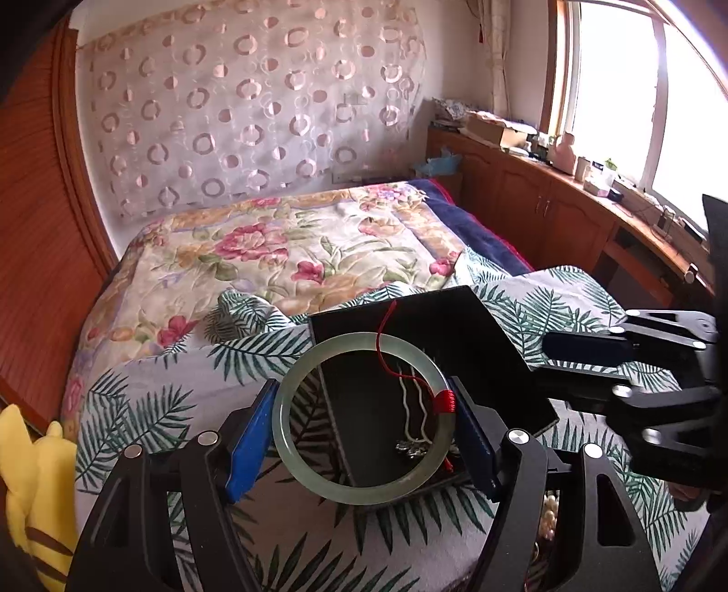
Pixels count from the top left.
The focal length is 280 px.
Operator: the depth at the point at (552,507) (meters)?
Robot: 0.123
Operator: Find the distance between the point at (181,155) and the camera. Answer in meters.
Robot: 1.307
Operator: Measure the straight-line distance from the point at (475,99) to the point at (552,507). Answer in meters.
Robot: 2.326
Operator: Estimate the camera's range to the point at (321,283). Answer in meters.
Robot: 0.734
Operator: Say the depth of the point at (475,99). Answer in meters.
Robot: 1.536
